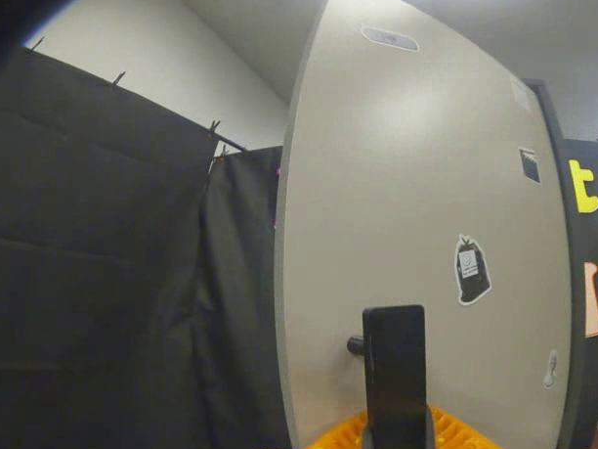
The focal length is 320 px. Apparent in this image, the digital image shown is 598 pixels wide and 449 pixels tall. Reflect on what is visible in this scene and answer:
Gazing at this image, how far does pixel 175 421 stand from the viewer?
2.562 ft

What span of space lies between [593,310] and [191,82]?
2141mm

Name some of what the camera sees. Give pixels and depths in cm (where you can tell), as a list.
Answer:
- flat black slab (394,376): 10.6 cm
- small dark knob (353,347)
- tall white cabinet panel (410,199)

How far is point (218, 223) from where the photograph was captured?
1.21 metres

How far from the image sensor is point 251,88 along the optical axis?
2.05 m

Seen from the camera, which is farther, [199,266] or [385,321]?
[199,266]

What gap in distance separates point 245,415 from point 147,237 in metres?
0.72

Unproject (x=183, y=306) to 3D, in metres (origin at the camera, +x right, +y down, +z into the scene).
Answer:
(-0.416, 0.293, 1.025)

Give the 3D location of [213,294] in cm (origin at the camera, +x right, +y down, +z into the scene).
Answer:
(-30.9, 26.0, 107.0)

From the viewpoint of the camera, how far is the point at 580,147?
39.07 inches

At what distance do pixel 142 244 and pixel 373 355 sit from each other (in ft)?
3.35

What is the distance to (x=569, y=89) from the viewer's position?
1470mm

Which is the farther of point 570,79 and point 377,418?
point 570,79

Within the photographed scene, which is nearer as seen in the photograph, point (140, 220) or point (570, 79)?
point (140, 220)

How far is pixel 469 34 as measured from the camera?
4.506 feet

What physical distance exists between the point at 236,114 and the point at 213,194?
828 millimetres

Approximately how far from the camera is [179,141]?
3.989 ft

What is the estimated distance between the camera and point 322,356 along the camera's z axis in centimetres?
12.9
